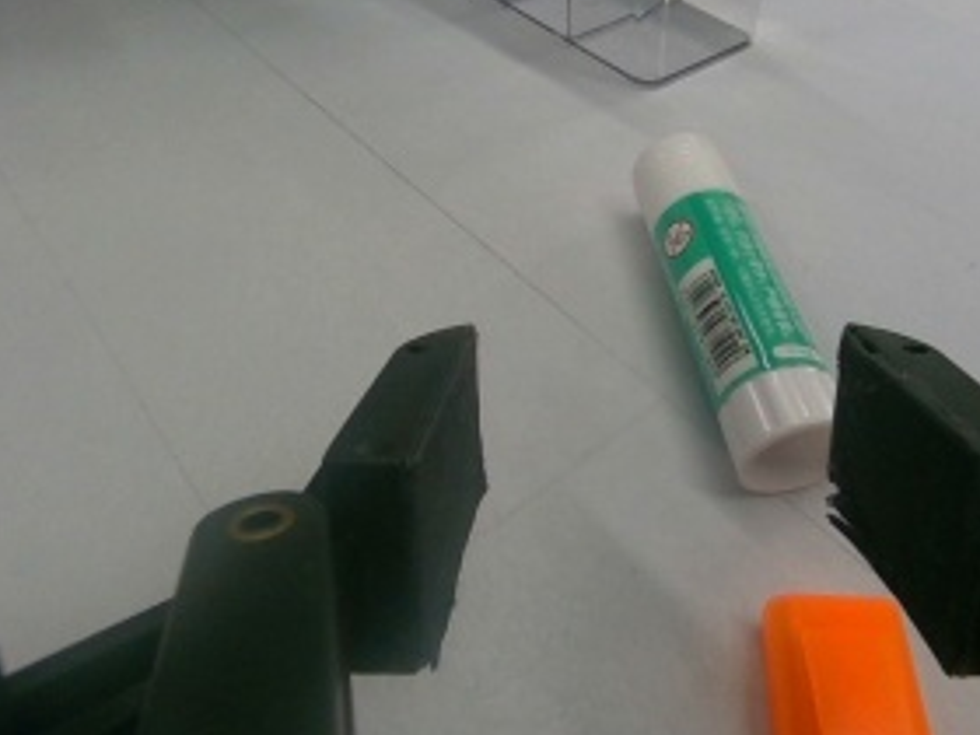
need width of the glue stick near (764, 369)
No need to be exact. 1 inch.
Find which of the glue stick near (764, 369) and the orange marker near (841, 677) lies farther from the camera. The glue stick.
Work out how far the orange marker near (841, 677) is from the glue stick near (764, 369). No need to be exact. 2 inches.
